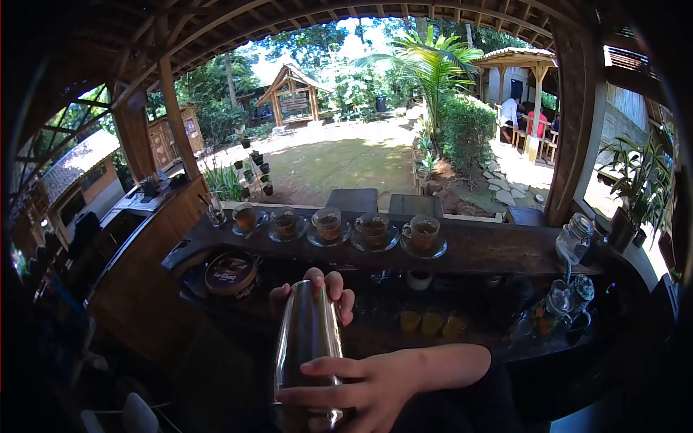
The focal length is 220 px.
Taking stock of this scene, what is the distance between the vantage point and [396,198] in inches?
51.64

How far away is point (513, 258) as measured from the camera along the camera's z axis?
1.719 feet

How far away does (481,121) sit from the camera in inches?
89.19

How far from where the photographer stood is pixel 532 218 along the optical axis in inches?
39.69

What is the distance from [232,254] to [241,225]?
0.113 m

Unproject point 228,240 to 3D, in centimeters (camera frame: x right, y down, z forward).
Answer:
(-44.4, 6.6, 72.6)

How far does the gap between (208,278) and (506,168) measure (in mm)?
4341

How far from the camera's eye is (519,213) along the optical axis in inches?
41.99

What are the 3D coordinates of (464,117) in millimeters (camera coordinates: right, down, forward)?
(1408, -1293, 2260)

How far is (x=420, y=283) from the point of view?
64.9cm

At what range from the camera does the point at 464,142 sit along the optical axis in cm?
249.8

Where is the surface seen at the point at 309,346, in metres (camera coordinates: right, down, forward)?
(-0.040, 0.123, 0.193)

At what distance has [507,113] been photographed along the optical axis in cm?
377.7

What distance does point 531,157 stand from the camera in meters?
3.218
